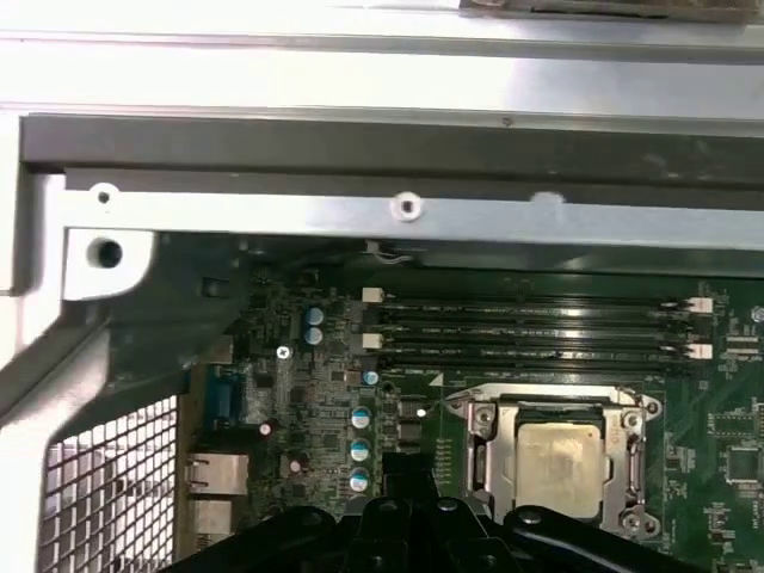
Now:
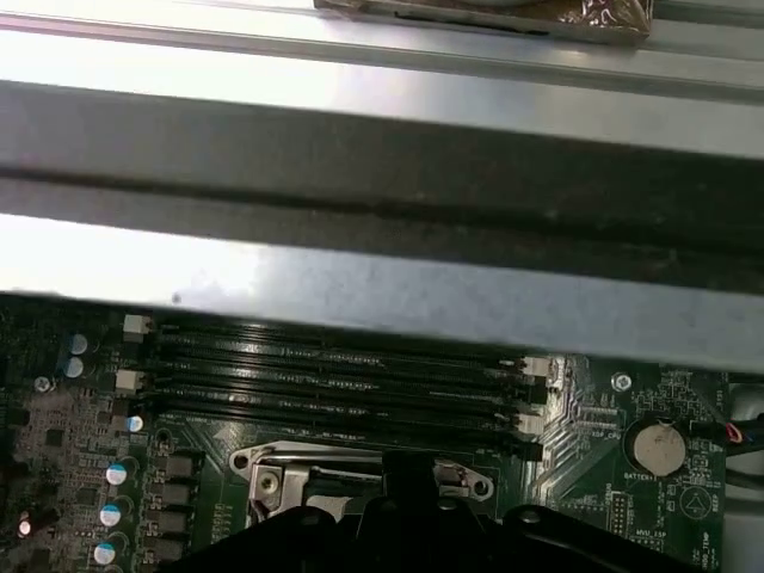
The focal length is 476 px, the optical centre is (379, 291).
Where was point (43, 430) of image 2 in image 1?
[286, 390]
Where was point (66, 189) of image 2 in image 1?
[727, 193]
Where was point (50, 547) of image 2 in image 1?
[305, 483]
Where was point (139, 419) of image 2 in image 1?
[374, 374]
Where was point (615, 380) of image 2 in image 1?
[755, 313]
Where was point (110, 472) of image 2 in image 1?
[356, 418]
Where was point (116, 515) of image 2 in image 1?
[364, 452]
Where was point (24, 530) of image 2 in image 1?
[295, 468]
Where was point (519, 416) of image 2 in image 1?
[687, 345]
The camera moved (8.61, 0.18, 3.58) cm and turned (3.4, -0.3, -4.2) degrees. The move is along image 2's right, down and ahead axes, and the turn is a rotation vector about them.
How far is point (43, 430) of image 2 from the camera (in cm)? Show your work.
In image 1: (286, 390)
Lens distortion: small
Corrected for the turn = (286, 390) rotated by (-3.4, 0.3, 4.2) degrees = (279, 413)
Parallax in x = 279 − 43 = 236 px
Pixels from centre = 279 − 379 = -100 px
Depth = (focal length × move right − pixels from centre × move ahead) ÷ parallax = (476 × 8.61 − (-100) × 3.58) ÷ 236 = (4098.36 − (-358)) ÷ 236 = 4456.36 ÷ 236 = 18.9 cm
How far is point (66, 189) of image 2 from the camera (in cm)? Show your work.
In image 1: (727, 193)
Lens distortion: small
Corrected for the turn = (727, 193) rotated by (-3.4, 0.3, 4.2) degrees = (733, 247)
Parallax in x = 733 − 66 = 667 px
Pixels from centre = 733 − 379 = 354 px
Depth = (focal length × move right − pixels from centre × move ahead) ÷ parallax = (476 × 8.61 − 354 × 3.58) ÷ 667 = (4098.36 − 1267.32) ÷ 667 = 2831.04 ÷ 667 = 4.2 cm
